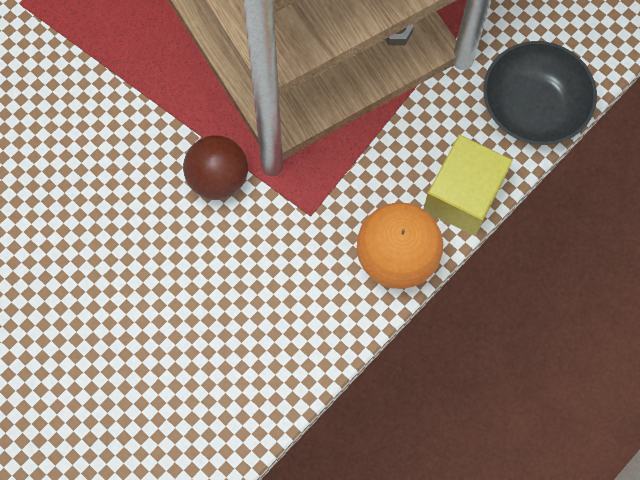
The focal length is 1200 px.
(1) Estimate the real-world distance between the bowl at pixel [540, 92] and the block at pixel [467, 184]. Use m.
Solution: Between the bowl at pixel [540, 92] and the block at pixel [467, 184], the distance is 0.139 m.
(2) Estimate how far from the lens the ball at pixel [215, 167] is. Use m.
Solution: The ball at pixel [215, 167] sits 1.019 m from the camera.
(3) depth from camera for the bowl at pixel [540, 92]
Use m.
Solution: The z-distance from the camera to the bowl at pixel [540, 92] is 1.101 m.
(4) How far from the camera would you say the block at pixel [467, 184] is? Use m.
Solution: The block at pixel [467, 184] has a depth from the camera of 1.026 m.
(5) What's the depth to pixel [437, 319]? Use m.
Solution: In this image, the depth of pixel [437, 319] is roughly 1.812 m.
(6) I'd like the distance from the camera to pixel [299, 93]. Use m.
Solution: The camera depth at pixel [299, 93] is 1.082 m.
(7) How far is pixel [301, 108] from me, looking through this camera? Use m.
Solution: The camera is separated from pixel [301, 108] by 1.078 m.
(8) Determine whether pixel [470, 57] is located at a distance greater than 2 m from the camera.
Solution: no
